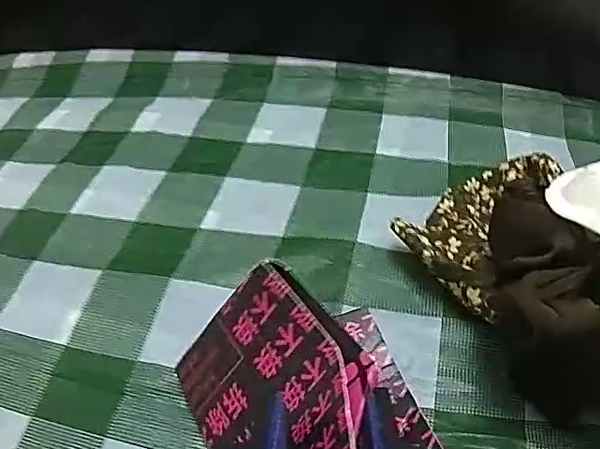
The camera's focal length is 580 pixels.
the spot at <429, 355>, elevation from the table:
0.0 cm
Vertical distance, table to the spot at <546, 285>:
4.0 cm
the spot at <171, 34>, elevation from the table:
1.9 cm
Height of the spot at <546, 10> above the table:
5.1 cm
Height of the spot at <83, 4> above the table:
3.9 cm
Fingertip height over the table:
2.4 cm
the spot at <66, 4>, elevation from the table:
3.9 cm
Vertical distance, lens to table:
14.2 cm
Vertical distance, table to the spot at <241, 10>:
3.4 cm
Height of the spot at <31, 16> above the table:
3.3 cm
